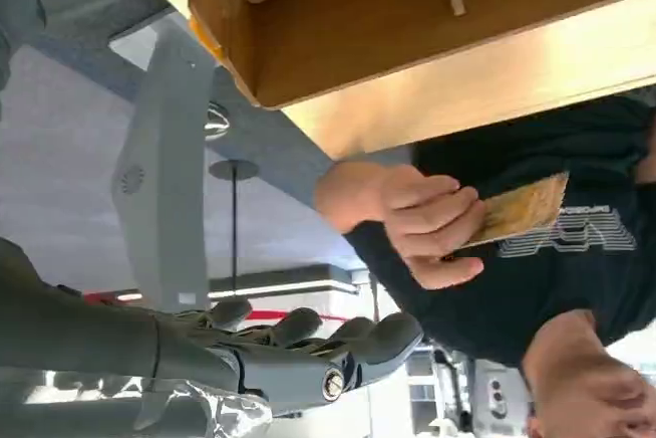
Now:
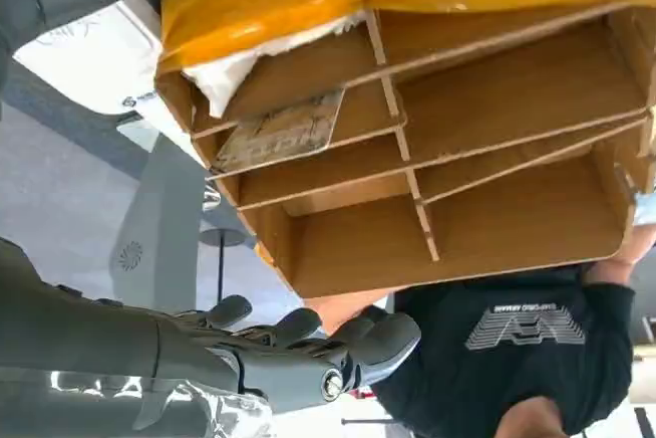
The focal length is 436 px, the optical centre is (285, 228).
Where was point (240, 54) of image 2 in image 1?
out of view
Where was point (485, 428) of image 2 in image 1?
[518, 341]
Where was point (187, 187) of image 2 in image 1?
[188, 108]
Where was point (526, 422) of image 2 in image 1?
[562, 335]
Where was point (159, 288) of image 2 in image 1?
[164, 219]
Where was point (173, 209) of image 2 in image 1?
[174, 130]
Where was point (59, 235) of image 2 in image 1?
[67, 174]
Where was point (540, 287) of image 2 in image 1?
[591, 188]
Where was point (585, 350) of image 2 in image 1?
[632, 258]
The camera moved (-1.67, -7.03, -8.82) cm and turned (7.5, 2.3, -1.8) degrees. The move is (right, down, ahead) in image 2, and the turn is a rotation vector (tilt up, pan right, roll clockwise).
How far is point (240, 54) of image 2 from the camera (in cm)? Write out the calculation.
In image 1: out of view, so can't triangulate
Estimated depth ~ 19.4 cm
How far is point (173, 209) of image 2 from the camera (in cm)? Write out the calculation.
In image 1: (174, 130)
Lens distortion: small
Without the rotation = (174, 130) rotated by (-7.5, -2.3, 1.8) degrees = (160, 184)
Shift in y = 184 - 209 = -25 px
Pixels from centre = 184 - 228 = -44 px
Depth = (focal length * move down - pixels from centre * move ahead) / shift = (436 * (-7.03) - (-44) * (-8.82)) / (-25) = (-3065.08 - 388.08) / (-25) = -3453.16 / (-25) = 138.1 cm
